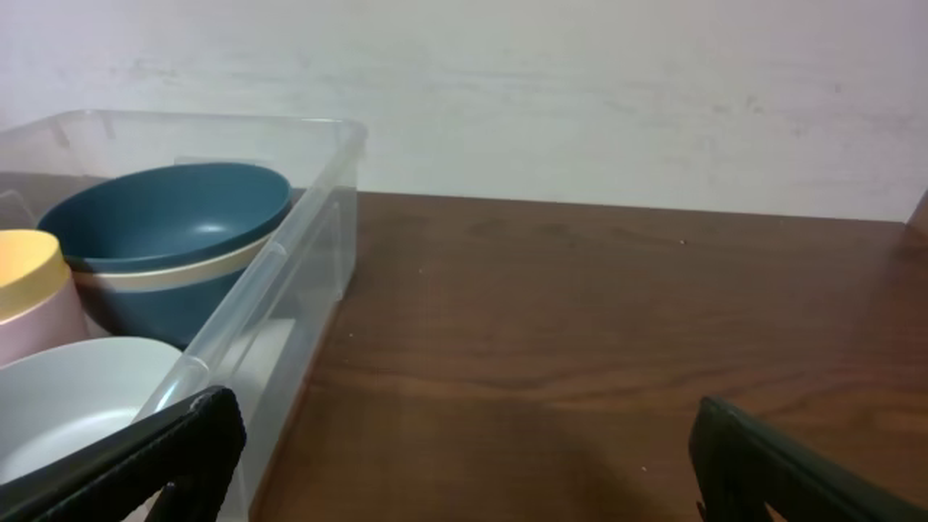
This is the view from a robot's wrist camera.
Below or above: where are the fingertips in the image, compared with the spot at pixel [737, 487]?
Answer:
The fingertips appear above the spot at pixel [737, 487] in the image.
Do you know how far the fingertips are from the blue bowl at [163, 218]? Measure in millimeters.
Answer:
395 millimeters away.
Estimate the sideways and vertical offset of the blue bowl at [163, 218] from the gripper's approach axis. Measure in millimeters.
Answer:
Go 252 millimeters left and 61 millimeters down.
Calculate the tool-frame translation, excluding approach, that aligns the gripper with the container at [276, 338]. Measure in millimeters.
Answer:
Move 97 millimeters left and 69 millimeters down.
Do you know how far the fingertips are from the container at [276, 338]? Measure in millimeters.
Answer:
179 millimeters away.
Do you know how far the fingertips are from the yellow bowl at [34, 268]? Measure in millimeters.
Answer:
265 millimeters away.
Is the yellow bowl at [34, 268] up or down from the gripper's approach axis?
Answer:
The gripper should go down.
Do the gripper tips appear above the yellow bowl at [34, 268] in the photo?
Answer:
No.
